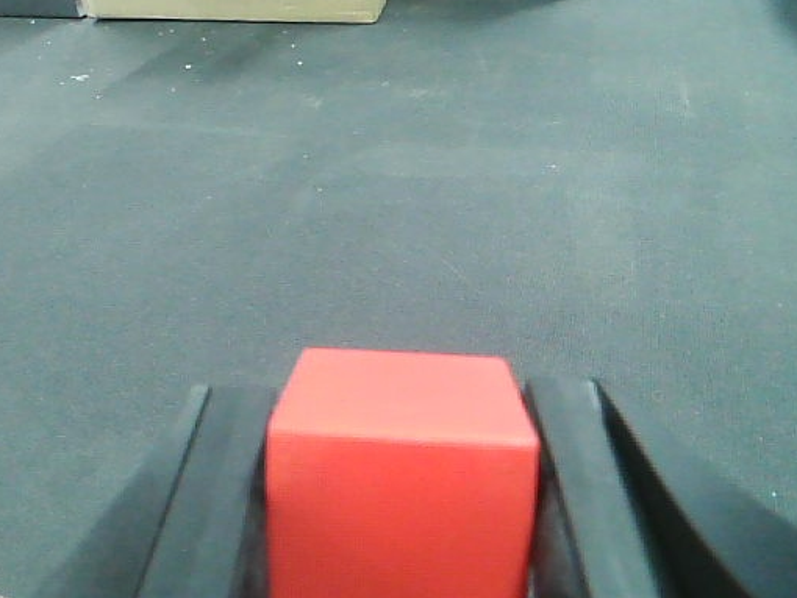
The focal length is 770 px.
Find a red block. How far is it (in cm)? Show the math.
Location: (402, 456)
Edge pixels: (268, 487), (535, 487)
Size in the image = 535 - 268 = 267 px
Physical size ≈ 3.2 cm
Distance from the camera = focal length × physical size / size in the image = 770 × 3.2 / 267 = 9.2 cm
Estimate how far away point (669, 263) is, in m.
0.572
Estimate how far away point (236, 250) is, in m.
0.615
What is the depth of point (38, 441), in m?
0.449
